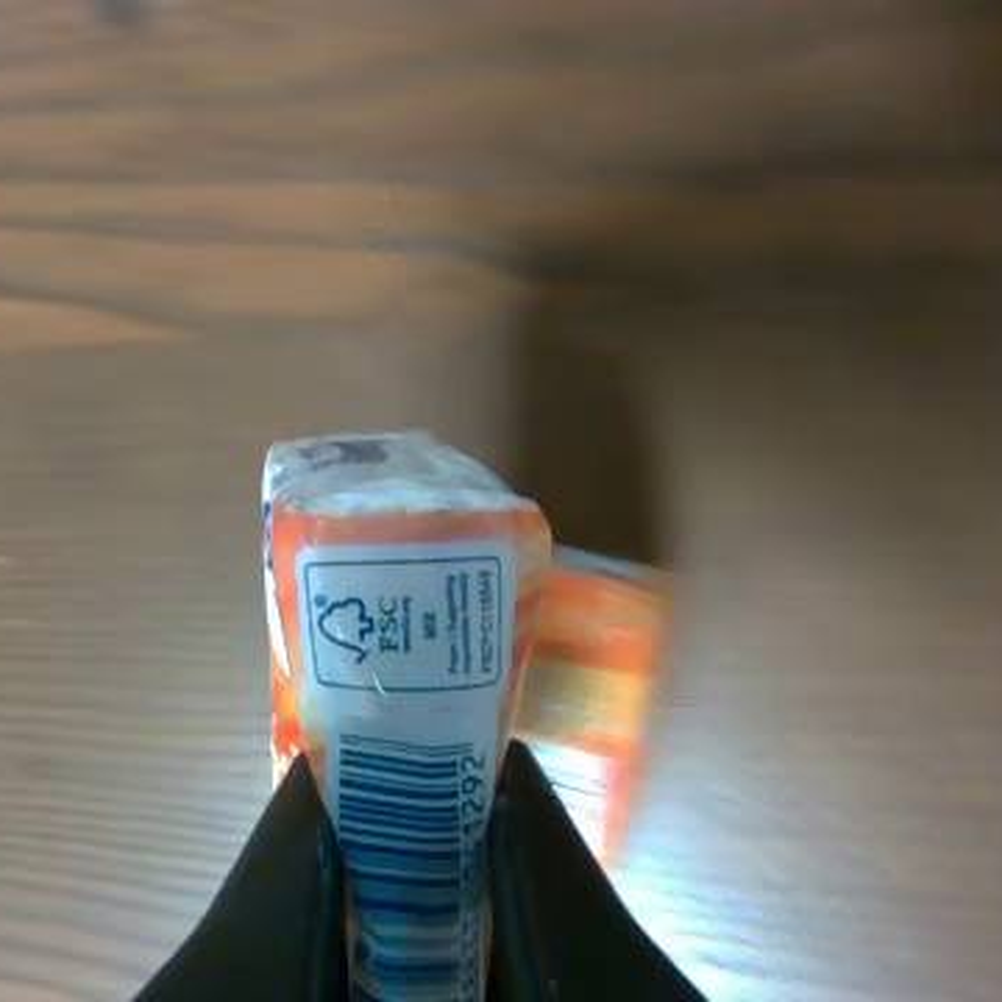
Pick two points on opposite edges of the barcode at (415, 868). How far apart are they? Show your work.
True size: about 1.1 cm
Endpoints: (346, 868), (480, 868)
Apparent size = 480 - 346 = 134 px
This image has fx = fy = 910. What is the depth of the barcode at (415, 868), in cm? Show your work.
Depth = focal length * true size / apparent size = 910 * 1.1 / 134 = 7.5 cm
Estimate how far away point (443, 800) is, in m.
0.073
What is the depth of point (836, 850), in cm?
17.6
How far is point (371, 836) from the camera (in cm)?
7.4
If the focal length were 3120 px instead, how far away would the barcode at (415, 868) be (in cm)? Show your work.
Depth = focal length * true size / apparent size = 3120 * 1.1 / 134 = 25.6 cm
